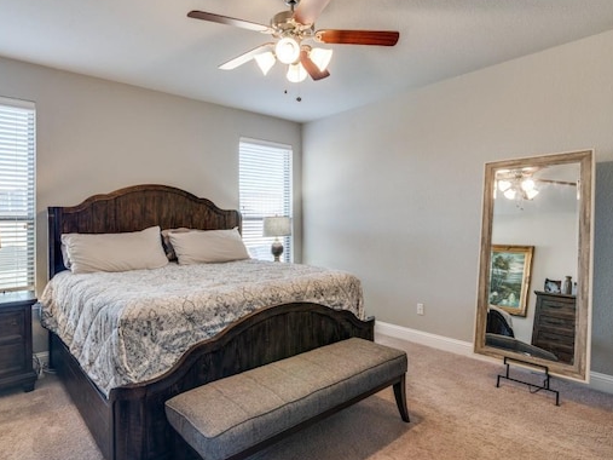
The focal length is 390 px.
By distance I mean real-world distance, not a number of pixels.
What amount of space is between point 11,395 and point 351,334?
2.51m

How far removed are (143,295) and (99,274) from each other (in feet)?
3.91

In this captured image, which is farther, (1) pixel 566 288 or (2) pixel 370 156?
(2) pixel 370 156

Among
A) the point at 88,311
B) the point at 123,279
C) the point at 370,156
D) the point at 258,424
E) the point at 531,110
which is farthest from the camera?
the point at 370,156

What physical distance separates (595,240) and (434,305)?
148cm

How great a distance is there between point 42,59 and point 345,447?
373 centimetres

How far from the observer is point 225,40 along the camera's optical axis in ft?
9.45

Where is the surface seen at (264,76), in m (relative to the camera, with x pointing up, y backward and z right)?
(1.44, -3.62, -0.40)

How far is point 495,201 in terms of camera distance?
129 inches

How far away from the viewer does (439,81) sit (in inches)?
150

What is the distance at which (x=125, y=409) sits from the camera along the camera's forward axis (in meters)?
1.80

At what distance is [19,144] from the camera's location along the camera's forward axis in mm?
3290

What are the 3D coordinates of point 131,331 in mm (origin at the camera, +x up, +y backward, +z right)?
(-474, -1813, -825)

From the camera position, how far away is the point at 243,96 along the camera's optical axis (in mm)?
4201

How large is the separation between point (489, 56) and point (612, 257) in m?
1.84

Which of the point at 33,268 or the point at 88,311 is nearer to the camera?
the point at 88,311

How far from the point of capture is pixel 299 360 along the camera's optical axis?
2237mm

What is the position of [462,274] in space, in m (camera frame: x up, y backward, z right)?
(-0.42, -3.69, 1.47)

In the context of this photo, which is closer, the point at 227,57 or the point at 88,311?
the point at 88,311

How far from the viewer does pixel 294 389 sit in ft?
6.16

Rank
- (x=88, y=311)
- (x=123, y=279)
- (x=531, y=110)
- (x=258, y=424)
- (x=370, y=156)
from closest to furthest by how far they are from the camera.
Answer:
(x=258, y=424), (x=88, y=311), (x=123, y=279), (x=531, y=110), (x=370, y=156)

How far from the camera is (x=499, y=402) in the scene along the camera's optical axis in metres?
2.75

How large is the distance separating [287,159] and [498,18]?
3.12 metres
